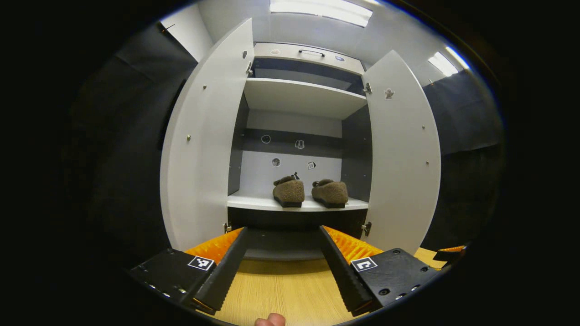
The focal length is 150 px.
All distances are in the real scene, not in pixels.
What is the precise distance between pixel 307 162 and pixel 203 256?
624 mm

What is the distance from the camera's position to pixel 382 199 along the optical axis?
373mm

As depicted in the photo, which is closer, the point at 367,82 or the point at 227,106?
the point at 227,106

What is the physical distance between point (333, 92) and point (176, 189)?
539mm

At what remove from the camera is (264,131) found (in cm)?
66.0

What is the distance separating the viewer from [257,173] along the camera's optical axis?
2.145ft

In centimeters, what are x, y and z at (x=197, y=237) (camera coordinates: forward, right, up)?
(17.7, -15.5, -14.2)

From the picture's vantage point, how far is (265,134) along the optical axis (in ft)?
2.17

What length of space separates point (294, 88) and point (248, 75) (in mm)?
175

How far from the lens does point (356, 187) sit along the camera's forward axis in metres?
0.55

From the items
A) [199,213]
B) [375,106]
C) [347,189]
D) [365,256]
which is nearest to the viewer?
[365,256]

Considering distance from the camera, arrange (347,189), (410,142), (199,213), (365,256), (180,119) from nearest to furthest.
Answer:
1. (365,256)
2. (180,119)
3. (199,213)
4. (410,142)
5. (347,189)

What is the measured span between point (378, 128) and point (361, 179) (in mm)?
231

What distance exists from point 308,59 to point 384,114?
1.188 feet

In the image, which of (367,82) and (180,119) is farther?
(367,82)

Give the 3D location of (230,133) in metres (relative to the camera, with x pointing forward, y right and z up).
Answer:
(0.359, -0.157, 0.089)

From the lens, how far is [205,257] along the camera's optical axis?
7.1 centimetres

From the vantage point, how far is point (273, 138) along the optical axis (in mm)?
663

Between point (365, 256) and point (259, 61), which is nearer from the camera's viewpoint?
point (365, 256)

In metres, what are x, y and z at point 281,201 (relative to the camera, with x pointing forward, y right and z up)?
(0.383, -0.023, -0.120)

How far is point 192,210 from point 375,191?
1.618 ft

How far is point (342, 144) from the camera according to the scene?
67.9 centimetres

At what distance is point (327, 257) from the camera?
102 mm
